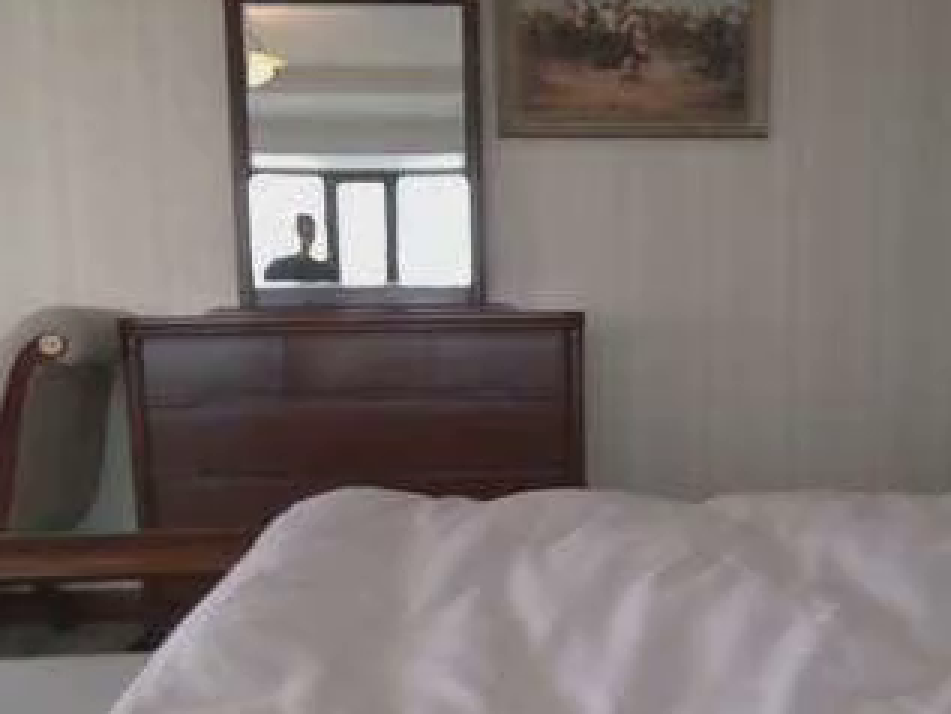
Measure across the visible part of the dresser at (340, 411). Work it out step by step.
True span: about 113.0 cm
Opposite edges: (133, 427), (579, 394)
Span in pixels = sqrt((579 - 133)^2 + (427 - 394)^2) = 447 px
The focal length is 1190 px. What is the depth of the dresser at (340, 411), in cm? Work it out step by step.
Depth = focal length * true span / span in pixels = 1190 * 113.0 / 447 = 300.8 cm
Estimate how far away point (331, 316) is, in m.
2.999
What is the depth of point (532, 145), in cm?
346.4
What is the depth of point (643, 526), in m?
1.297
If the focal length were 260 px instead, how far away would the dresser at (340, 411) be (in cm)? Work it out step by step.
Depth = focal length * true span / span in pixels = 260 * 113.0 / 447 = 65.7 cm
